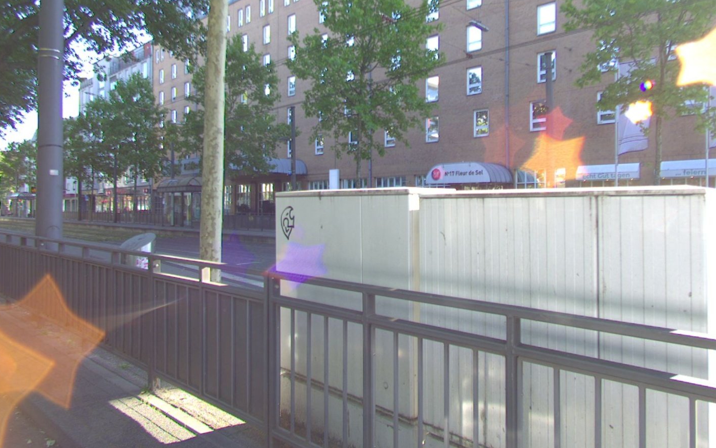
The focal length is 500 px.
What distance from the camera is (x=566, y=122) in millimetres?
28056

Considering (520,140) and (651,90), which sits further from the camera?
(520,140)

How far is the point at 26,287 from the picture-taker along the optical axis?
601 centimetres

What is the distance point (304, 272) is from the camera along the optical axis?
40.8 feet

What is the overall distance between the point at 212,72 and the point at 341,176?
36868mm

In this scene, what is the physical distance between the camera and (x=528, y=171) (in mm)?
29956

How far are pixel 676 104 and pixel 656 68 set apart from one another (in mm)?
1340

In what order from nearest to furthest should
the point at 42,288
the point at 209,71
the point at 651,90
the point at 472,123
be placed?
the point at 209,71 → the point at 42,288 → the point at 651,90 → the point at 472,123

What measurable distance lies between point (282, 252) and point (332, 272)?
6.00 metres

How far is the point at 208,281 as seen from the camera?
9658mm

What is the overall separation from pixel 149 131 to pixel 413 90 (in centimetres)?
2602

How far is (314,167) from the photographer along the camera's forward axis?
43262 millimetres

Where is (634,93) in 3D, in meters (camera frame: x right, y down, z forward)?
(7.60, -3.49, 13.56)

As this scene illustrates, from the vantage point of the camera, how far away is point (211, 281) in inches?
382

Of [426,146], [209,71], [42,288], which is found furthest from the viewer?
[426,146]

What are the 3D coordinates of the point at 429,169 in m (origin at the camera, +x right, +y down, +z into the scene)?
(4.95, -3.68, 34.81)

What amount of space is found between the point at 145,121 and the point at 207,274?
32.8 meters

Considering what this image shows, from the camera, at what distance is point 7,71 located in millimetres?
19496

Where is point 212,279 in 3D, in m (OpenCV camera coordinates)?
(-2.87, 1.05, 10.06)

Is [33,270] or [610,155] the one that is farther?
[610,155]

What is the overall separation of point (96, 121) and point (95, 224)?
908 centimetres

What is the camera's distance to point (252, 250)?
766 inches
